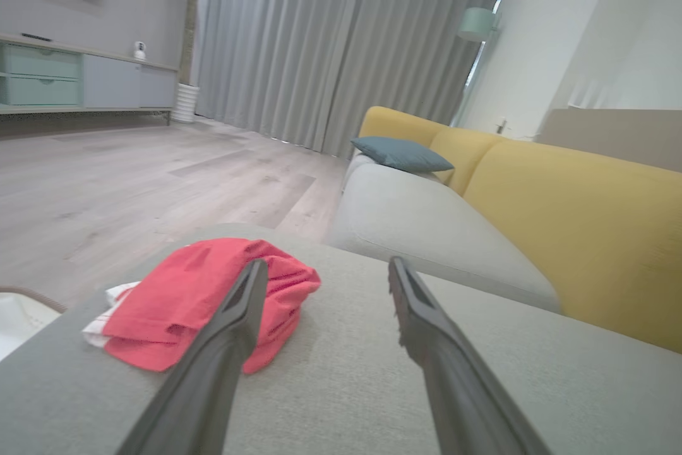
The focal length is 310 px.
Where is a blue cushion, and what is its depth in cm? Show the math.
Pixel: (401, 153)
Edge pixels: (351, 140), (453, 168)
Apparent size = √((453 − 351)² + (168 − 140)²) = 106 px
True size ≈ 64.5 cm
Depth = focal length × true size / apparent size = 310 × 64.5 / 106 = 188.6 cm
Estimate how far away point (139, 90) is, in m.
2.30
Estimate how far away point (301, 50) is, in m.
3.38
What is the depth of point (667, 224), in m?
0.58
